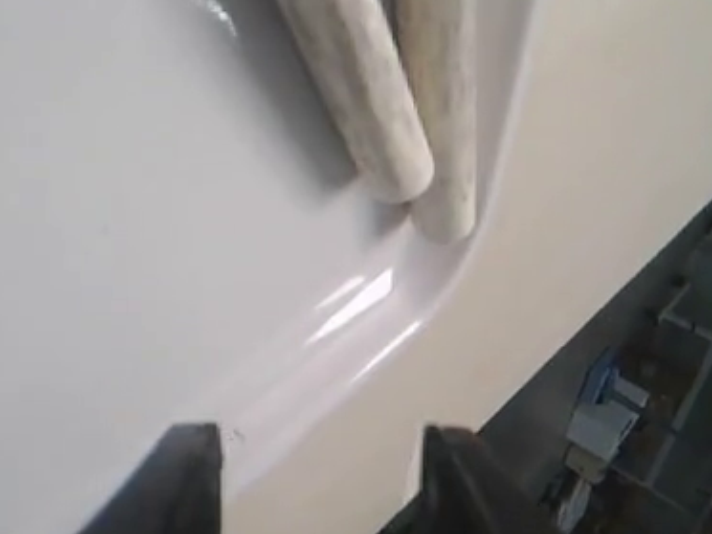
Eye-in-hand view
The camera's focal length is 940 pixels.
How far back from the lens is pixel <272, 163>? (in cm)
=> It's about 16.0 centimeters away.
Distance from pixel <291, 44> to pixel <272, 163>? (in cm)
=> I get 2.2 centimeters.
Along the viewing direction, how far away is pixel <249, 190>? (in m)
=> Around 0.158 meters.
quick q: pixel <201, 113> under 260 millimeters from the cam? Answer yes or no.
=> Yes
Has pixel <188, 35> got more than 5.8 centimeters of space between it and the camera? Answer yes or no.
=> Yes
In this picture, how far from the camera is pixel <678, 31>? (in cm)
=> The camera is 31.9 centimeters from pixel <678, 31>.
